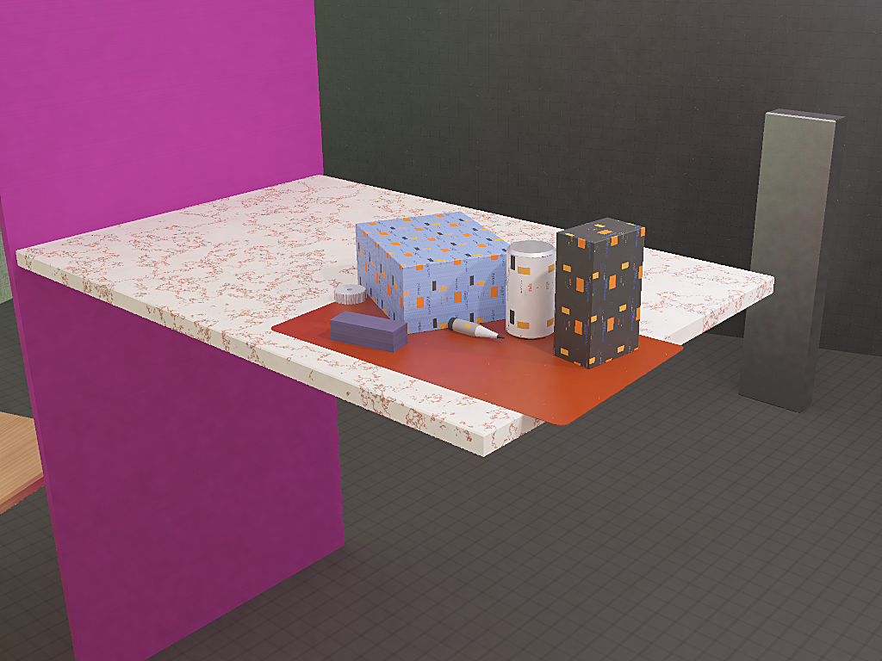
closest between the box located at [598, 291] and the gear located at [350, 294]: the box
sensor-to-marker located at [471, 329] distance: 146 centimetres
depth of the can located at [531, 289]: 142 centimetres
